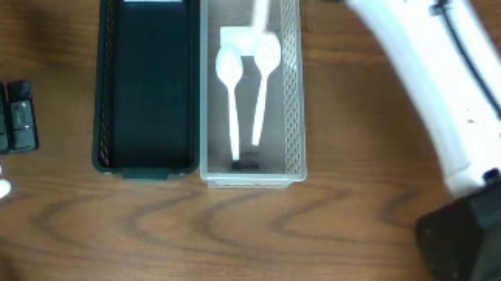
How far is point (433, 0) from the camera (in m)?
0.485
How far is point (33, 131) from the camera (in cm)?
63.6
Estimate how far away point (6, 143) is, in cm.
61.6
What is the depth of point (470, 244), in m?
0.465
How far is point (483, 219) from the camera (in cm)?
43.6
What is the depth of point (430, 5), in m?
0.484
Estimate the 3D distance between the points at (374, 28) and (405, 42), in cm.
3.7
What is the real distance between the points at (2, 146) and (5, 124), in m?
0.019
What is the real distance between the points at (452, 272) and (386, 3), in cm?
19.8
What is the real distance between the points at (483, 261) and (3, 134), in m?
0.390
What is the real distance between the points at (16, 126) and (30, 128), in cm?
1.3
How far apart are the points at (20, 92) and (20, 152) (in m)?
0.056
